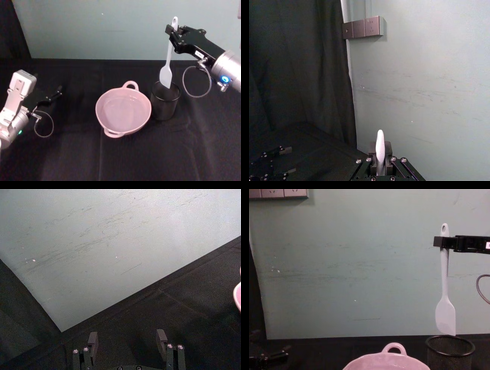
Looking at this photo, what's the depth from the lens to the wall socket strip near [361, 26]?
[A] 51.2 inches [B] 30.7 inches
[B] 30.7 inches
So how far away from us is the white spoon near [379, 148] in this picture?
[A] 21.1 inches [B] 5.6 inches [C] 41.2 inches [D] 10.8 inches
[B] 5.6 inches
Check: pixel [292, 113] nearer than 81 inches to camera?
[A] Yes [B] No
[A] Yes
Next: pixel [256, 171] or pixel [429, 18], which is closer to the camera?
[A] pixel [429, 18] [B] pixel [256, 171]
[B] pixel [256, 171]
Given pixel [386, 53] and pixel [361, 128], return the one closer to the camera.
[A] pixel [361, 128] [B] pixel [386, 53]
[B] pixel [386, 53]
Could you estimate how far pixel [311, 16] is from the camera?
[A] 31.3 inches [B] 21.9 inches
[A] 31.3 inches
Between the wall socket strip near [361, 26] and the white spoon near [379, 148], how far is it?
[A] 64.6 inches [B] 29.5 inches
[B] 29.5 inches
